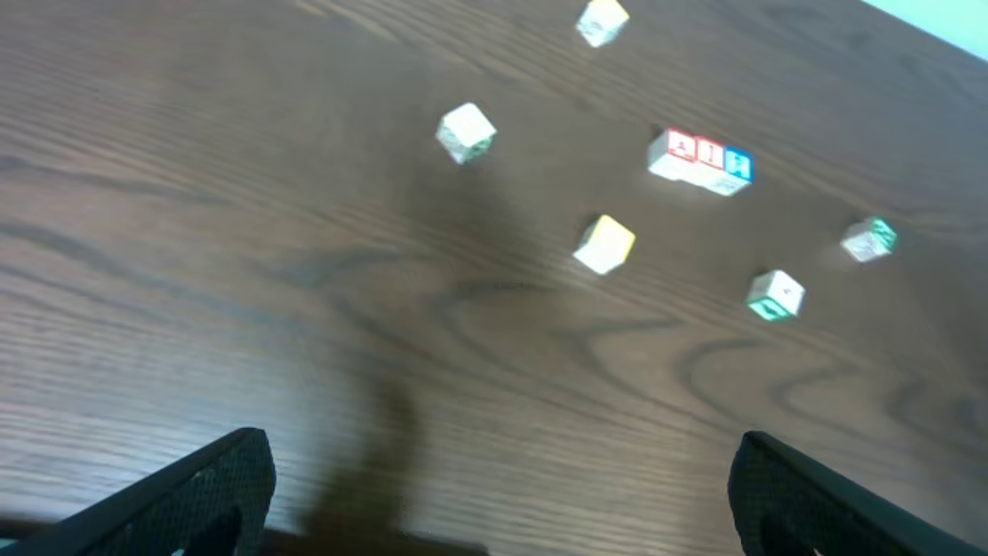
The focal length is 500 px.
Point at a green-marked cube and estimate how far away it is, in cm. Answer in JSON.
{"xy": [869, 241], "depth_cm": 49.5}
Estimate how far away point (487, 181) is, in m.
0.407
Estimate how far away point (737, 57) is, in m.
0.552
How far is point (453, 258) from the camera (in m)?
0.378
